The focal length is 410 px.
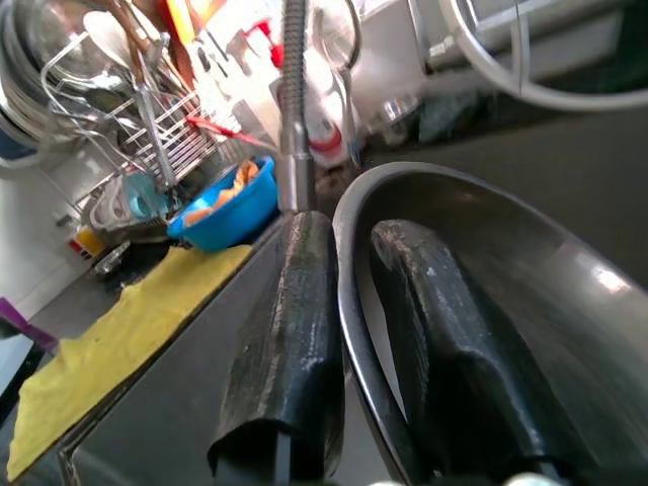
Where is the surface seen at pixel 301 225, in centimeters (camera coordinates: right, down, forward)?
(-0.5, -0.3, 9.1)

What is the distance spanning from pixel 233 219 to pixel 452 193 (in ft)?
1.130

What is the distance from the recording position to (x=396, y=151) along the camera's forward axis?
0.466 metres

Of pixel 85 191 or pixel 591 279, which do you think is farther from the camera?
pixel 85 191

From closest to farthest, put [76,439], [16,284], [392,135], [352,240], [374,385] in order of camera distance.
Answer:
[374,385], [352,240], [76,439], [392,135], [16,284]

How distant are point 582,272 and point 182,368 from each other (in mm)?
368

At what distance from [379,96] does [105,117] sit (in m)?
0.380

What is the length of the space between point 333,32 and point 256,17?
0.124 metres

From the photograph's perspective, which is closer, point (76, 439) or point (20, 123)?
point (76, 439)

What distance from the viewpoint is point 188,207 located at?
1.893ft

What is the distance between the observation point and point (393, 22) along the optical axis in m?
0.416

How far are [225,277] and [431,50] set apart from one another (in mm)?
328

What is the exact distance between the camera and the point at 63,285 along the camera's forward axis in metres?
0.947

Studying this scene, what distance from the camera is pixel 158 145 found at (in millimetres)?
581

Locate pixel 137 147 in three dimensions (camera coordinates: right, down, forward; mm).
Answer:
(-269, -129, 582)

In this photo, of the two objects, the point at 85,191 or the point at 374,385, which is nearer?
the point at 374,385

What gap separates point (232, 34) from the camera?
0.557 metres

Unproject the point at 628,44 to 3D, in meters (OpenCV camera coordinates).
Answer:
(0.216, -0.137, 0.290)

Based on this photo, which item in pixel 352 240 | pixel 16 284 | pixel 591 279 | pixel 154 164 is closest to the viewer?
pixel 352 240

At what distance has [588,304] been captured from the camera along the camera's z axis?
0.188 metres

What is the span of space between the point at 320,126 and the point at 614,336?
389 millimetres

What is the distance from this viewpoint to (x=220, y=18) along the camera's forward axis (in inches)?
21.66

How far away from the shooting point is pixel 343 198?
0.122 metres
